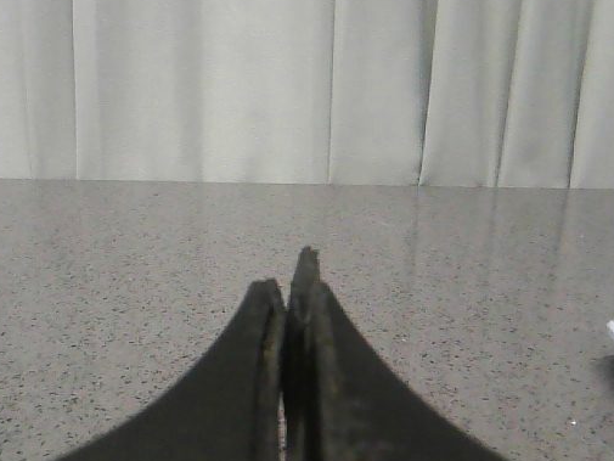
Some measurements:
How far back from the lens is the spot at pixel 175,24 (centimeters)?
69.3 cm

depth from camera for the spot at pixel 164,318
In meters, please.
0.398 m

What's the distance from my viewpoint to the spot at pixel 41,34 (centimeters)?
68.2 cm

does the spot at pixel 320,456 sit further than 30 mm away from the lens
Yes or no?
yes

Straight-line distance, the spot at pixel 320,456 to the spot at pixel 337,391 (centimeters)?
1.0 cm

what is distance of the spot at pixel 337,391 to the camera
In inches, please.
3.1 in

